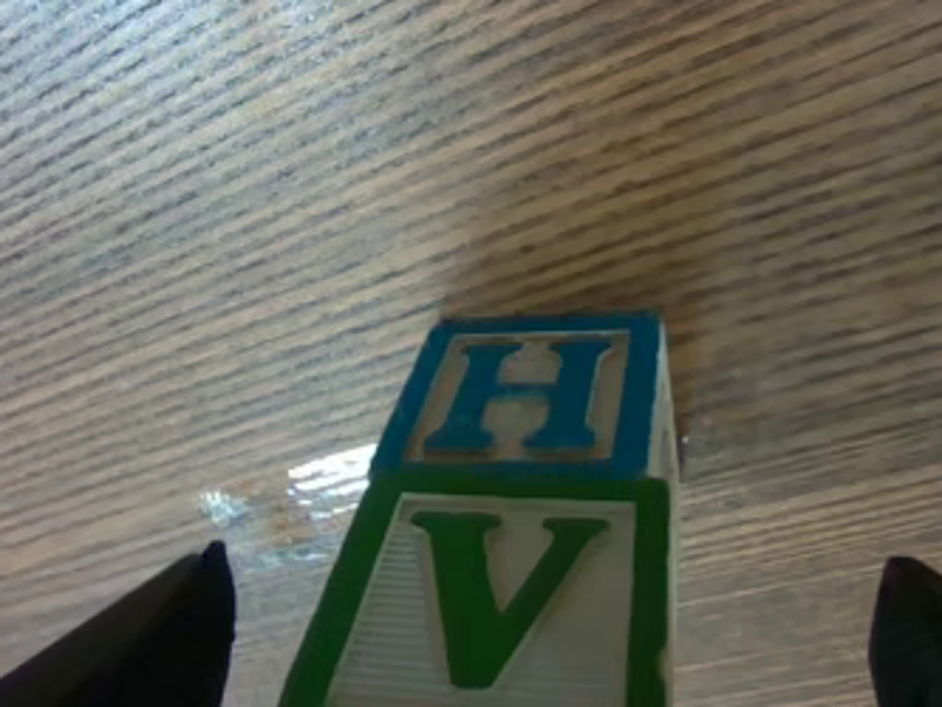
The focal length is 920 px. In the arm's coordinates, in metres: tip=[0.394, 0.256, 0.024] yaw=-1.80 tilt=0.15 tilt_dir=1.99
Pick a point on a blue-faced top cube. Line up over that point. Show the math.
Blue-faced top cube: pixel (538, 397)
Where the gripper would land: (581, 398)
Offset right in the picture ≈ -0.003 m
Offset up in the picture ≈ 0.016 m
Picture right, in the arm's axes = (cos(yaw), sin(yaw)) = (cos(-1.80), sin(-1.80)) = (-0.227, -0.974)
Picture up, in the arm's axes = (-sin(yaw), cos(yaw)) = (0.974, -0.227)
Move = offset right * picture right + offset up * picture up = -0.003 * (-0.227, -0.974) + 0.016 * (0.974, -0.227) = (0.016, -0.001) m
Target = tip + move = (0.394, 0.256) + (0.016, -0.001) = (0.410, 0.255) m
Length of the move = sqrt(0.016^2 + (-0.001)^2) = 0.016 m
Already lined up (within 0.02 m)? 0.016 < 0.02, so yes
